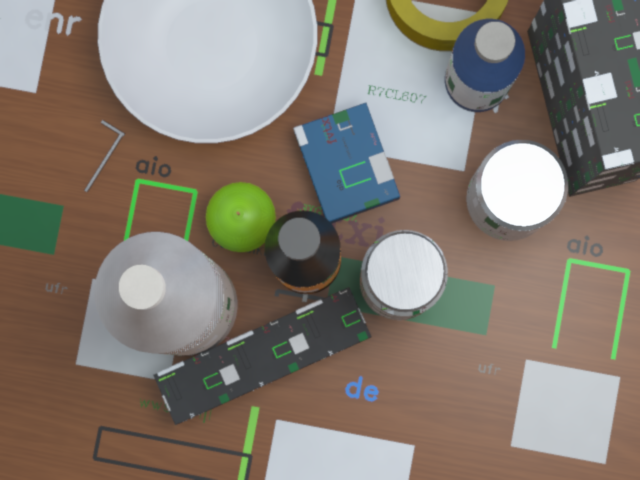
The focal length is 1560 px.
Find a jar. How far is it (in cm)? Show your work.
Position in the image: (403, 275)
Endpoints: (404, 230), (404, 319)
Size in the image = 319 - 230 = 89 px
Actual size ≈ 7.2 cm
Depth = focal length × actual size / size in the image = 1560 × 7.2 / 89 = 126.2 cm
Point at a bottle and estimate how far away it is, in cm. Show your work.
Position in the image: (164, 296)
Endpoints: (162, 353), (170, 234)
Size in the image = √((170 - 162)² + (353 - 234)²) = 119 px
Actual size ≈ 8.6 cm
Depth = focal length × actual size / size in the image = 1560 × 8.6 / 119 = 112.7 cm
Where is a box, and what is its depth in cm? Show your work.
Position in the image: (262, 356)
Endpoints: (164, 399), (360, 312)
Size in the image = √((360 - 164)² + (399 - 312)²) = 214 px
Actual size ≈ 18.1 cm
Depth = focal length × actual size / size in the image = 1560 × 18.1 / 214 = 131.9 cm
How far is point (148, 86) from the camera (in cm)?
136.5
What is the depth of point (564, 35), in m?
1.211
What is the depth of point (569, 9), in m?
1.189
